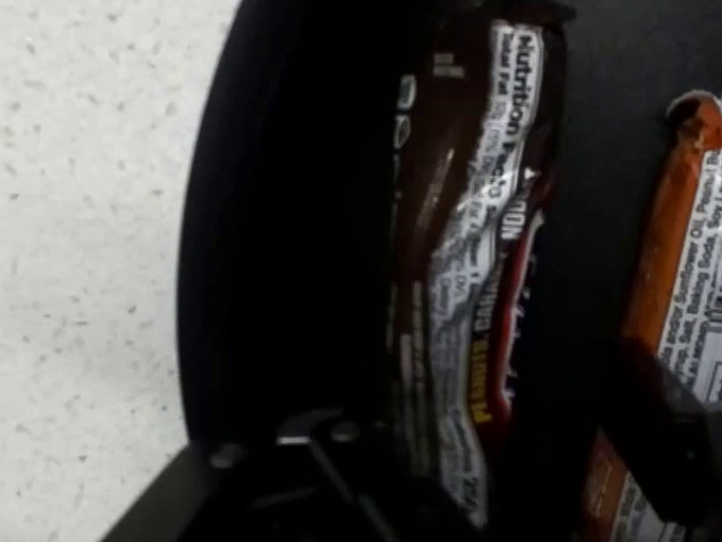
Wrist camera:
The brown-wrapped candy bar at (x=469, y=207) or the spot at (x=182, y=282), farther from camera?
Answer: brown-wrapped candy bar at (x=469, y=207)
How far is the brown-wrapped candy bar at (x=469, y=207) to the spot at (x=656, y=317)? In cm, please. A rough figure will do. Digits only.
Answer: 5
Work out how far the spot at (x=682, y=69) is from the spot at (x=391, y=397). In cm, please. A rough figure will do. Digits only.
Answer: 10
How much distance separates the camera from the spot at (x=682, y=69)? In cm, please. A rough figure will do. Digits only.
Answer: 17
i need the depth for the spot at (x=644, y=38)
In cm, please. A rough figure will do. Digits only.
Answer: 17
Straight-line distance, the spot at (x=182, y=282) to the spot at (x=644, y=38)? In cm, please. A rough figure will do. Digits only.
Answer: 11
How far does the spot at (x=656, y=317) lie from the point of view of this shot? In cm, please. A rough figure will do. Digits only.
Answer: 16
